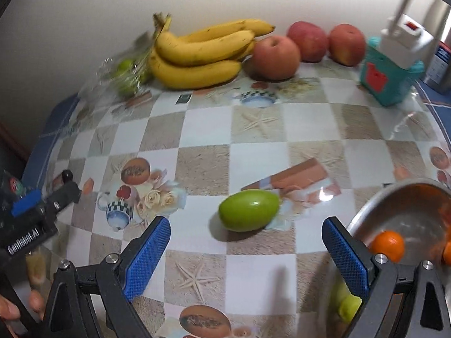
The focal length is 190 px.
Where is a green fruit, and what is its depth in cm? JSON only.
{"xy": [249, 210], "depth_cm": 15.7}
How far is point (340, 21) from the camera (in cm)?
26.9
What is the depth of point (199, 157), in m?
0.223
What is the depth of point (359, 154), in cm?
19.8
